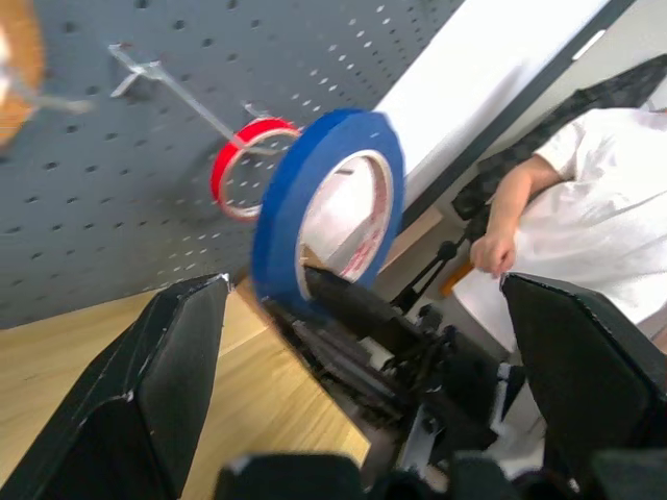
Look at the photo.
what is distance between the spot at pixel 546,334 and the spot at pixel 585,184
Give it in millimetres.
approx 958 mm

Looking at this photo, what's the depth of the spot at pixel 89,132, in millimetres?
It's roughly 214 mm from the lens.

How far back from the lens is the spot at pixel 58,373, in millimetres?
It's 289 mm away.

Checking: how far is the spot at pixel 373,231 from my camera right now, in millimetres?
Roughly 238 mm.

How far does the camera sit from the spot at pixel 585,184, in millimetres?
884 mm.

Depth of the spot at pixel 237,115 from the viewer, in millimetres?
The depth is 291 mm.

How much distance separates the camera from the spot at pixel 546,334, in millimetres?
It's roughly 87 mm from the lens.

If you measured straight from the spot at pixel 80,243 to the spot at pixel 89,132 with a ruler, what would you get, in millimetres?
Roughly 96 mm.

